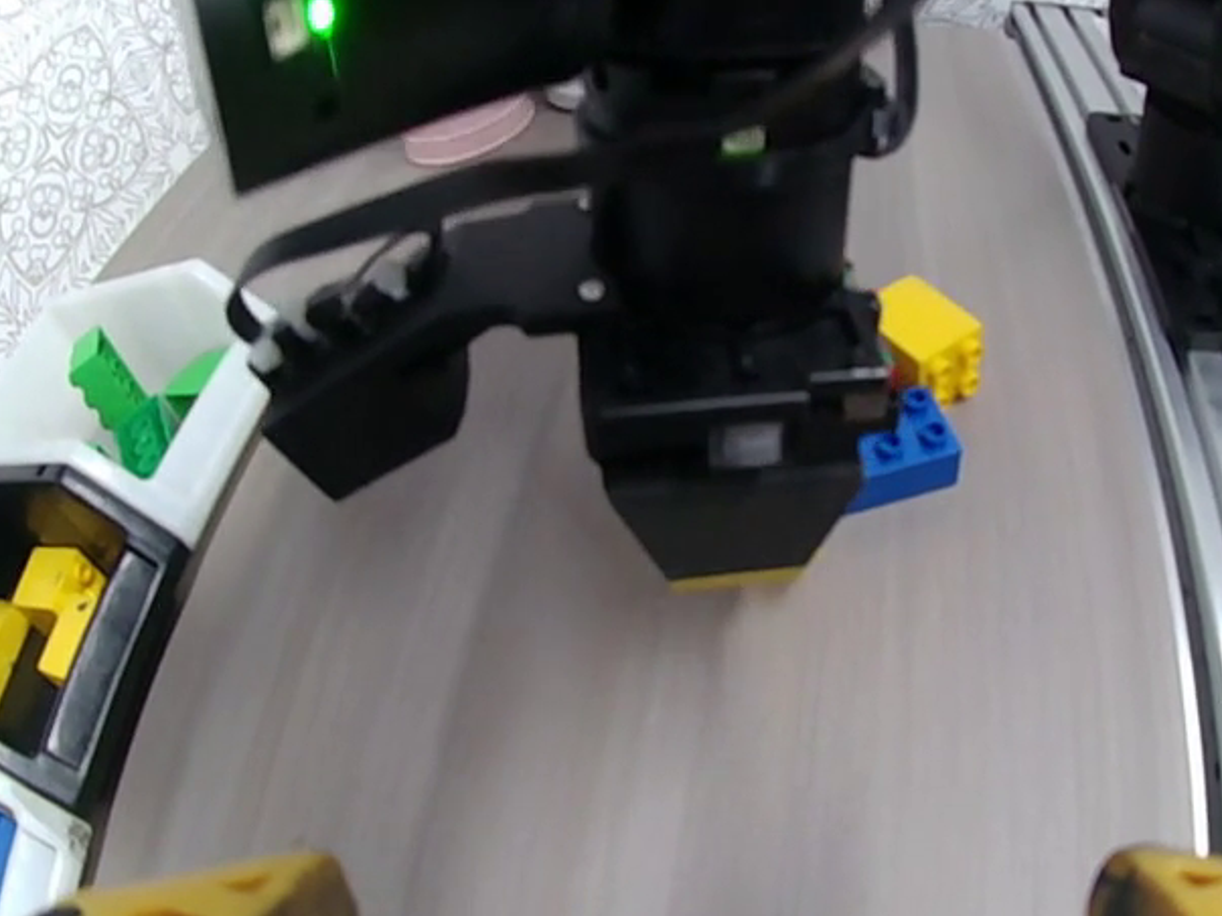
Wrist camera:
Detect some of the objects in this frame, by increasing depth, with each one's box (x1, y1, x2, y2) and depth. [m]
- yellow toy brick: [36, 590, 99, 685], 0.258 m
- yellow toy brick: [12, 547, 105, 634], 0.286 m
- green toy brick: [69, 326, 148, 432], 0.334 m
- green toy brick: [116, 397, 180, 478], 0.341 m
- green toy brick: [162, 347, 227, 417], 0.346 m

